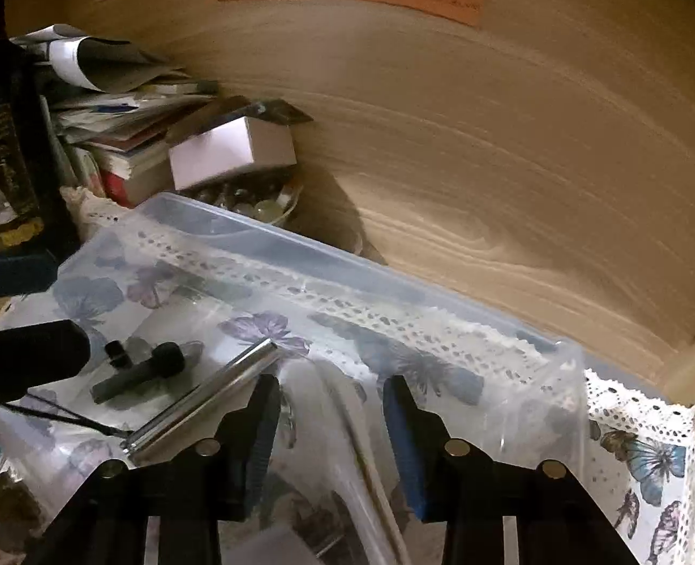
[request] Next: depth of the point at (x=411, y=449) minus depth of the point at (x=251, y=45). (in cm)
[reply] -13.2
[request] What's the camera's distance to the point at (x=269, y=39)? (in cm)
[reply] 20.4
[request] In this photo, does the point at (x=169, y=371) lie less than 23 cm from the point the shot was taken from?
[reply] yep
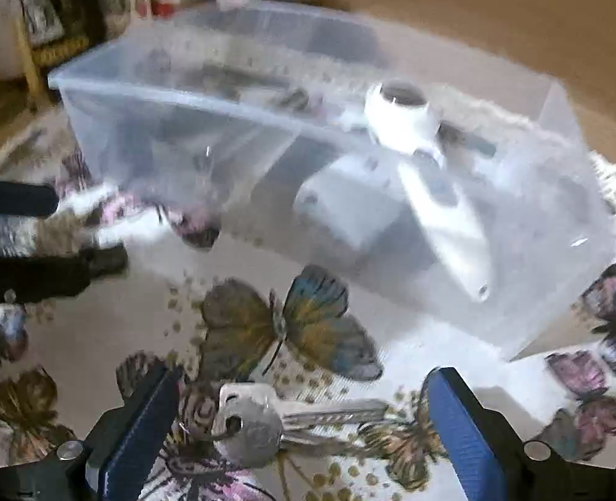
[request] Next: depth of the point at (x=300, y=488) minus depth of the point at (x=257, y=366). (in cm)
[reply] -2.9
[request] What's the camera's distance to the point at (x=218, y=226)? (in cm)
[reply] 18.3
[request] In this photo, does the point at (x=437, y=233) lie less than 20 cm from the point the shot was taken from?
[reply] yep
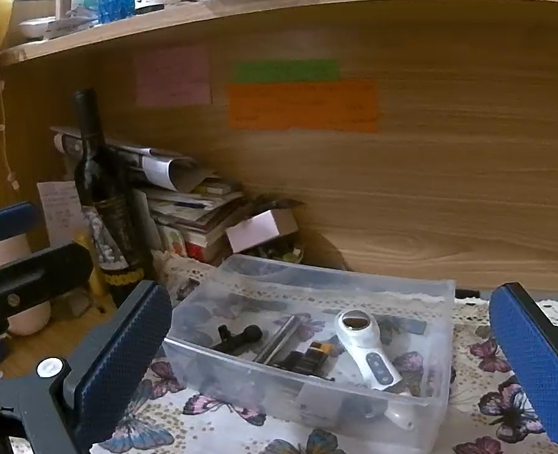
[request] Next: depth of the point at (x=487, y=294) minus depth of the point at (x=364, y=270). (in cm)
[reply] -10.5
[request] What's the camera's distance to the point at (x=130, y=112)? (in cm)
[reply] 59.3
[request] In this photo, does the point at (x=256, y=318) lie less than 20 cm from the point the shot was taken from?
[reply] nope
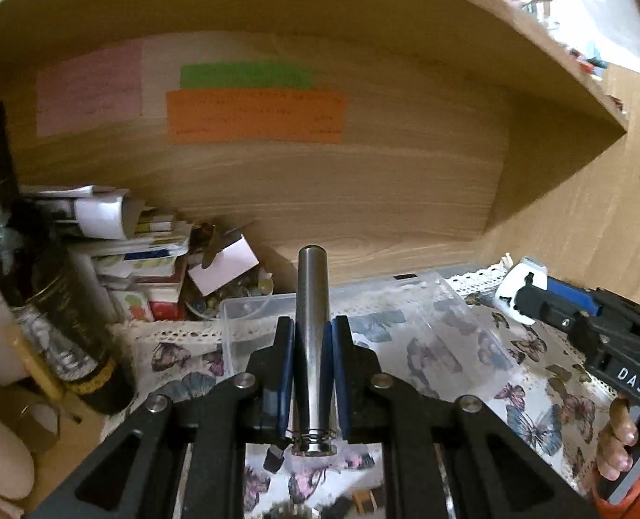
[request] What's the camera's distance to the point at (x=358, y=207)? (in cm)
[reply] 39.5
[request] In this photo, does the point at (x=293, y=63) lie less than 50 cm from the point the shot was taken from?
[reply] yep
